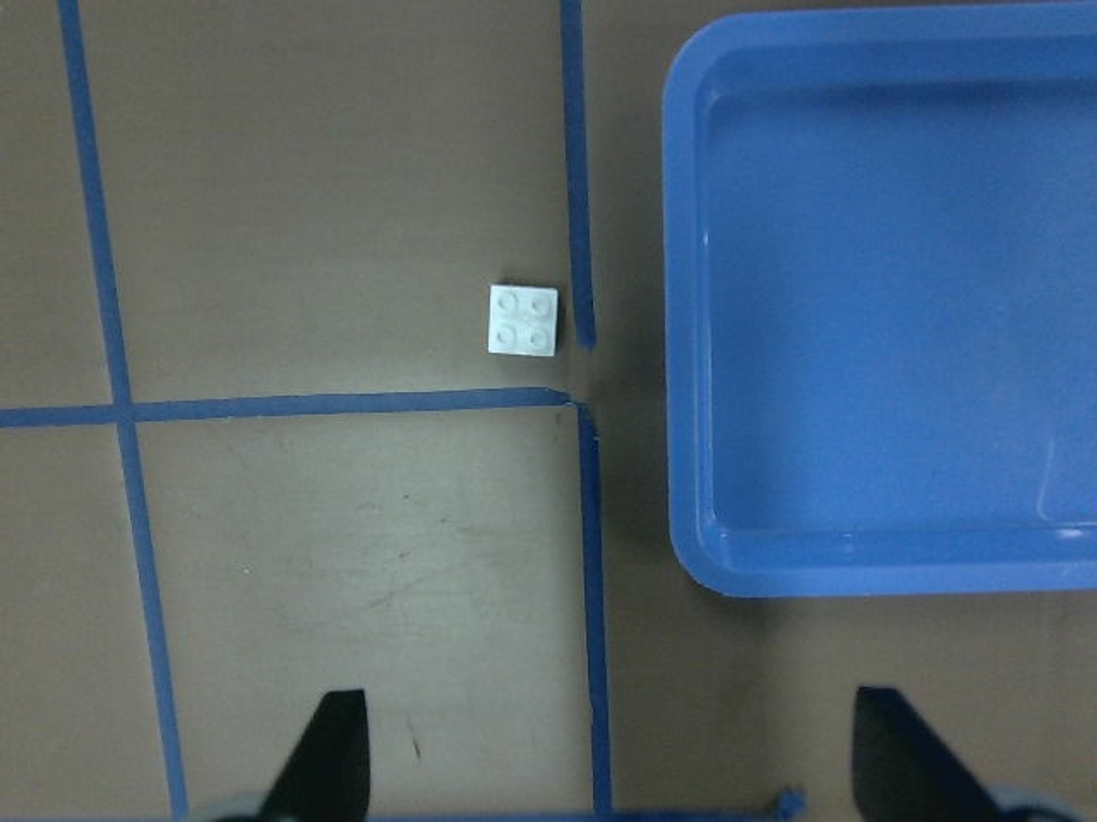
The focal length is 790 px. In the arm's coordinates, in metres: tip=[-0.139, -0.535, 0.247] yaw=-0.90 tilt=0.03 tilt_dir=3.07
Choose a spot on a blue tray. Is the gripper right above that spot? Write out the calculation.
Blue tray: at (881, 170)
Where the gripper would land: (589, 458)
Offset right in the picture ≈ 0.143 m
Offset up in the picture ≈ 0.141 m
Picture right, in the arm's axes = (cos(yaw), sin(yaw)) = (cos(-0.90), sin(-0.90)) = (0.622, -0.783)
Picture up, in the arm's axes = (-sin(yaw), cos(yaw)) = (0.783, 0.622)
Move = offset right × picture right + offset up × picture up = 0.143 × (0.622, -0.783) + 0.141 × (0.783, 0.622) = (0.199, -0.024) m
New position = tip + move = (-0.139, -0.535) + (0.199, -0.024) = (0.060, -0.559) m
Distance to move = √(0.199² + (-0.024)²) = 0.200 m
Lined up (within 0.02 m)? 0.200 ≥ 0.02, so no
